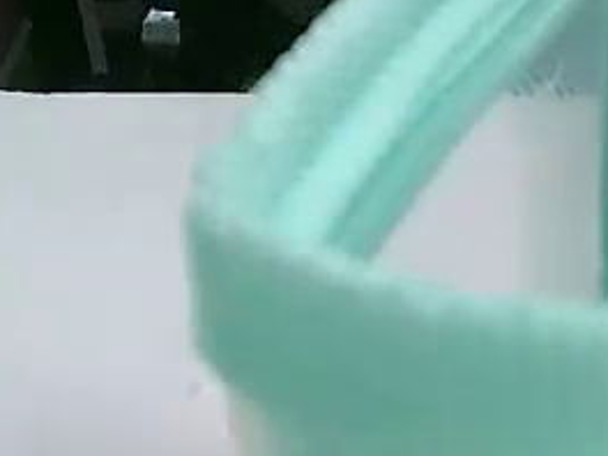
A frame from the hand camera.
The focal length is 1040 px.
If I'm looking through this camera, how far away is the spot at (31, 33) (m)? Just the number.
1.553
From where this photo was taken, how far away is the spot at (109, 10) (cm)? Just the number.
177.4
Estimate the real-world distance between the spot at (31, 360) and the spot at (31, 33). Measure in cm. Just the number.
126.2
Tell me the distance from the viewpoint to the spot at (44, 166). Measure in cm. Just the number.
45.9
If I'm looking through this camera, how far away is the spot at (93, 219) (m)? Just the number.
0.429
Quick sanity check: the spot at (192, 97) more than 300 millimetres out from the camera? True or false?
true
